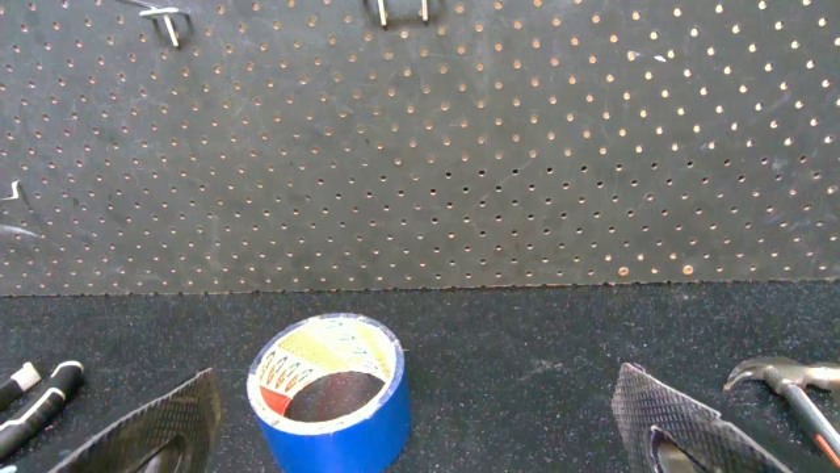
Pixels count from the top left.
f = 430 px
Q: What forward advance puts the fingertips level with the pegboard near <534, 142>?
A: 24.1 cm.
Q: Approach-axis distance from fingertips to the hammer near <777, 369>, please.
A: 12.1 cm.
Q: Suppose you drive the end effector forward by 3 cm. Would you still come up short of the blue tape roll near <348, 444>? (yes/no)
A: Yes.
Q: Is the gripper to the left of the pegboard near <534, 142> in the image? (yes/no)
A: Yes.
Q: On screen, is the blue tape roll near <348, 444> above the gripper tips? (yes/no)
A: No.
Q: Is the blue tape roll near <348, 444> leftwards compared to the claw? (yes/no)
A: Yes.
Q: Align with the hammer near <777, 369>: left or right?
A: Right.
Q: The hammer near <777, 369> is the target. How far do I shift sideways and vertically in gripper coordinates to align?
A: Right by 21.5 cm, down by 11.7 cm.
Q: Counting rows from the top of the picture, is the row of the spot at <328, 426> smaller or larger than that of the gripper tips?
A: Larger.
